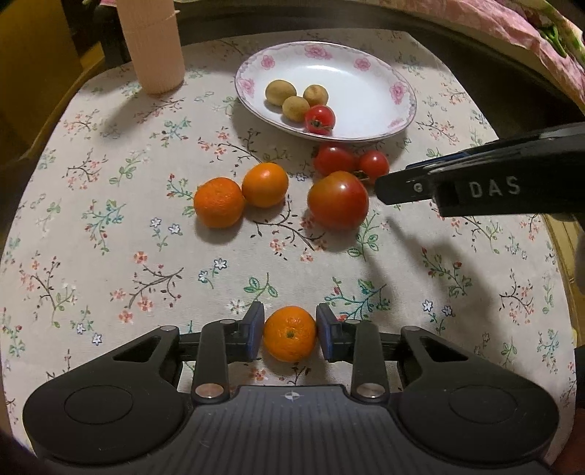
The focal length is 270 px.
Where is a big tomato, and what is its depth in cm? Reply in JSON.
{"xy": [338, 201], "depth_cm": 17.5}
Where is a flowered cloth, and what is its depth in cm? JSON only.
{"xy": [108, 256], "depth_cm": 18.0}
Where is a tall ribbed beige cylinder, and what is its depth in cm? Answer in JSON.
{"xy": [155, 48], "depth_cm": 20.1}
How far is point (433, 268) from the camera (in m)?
0.20
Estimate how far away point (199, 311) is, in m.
0.17
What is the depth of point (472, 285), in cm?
19.1
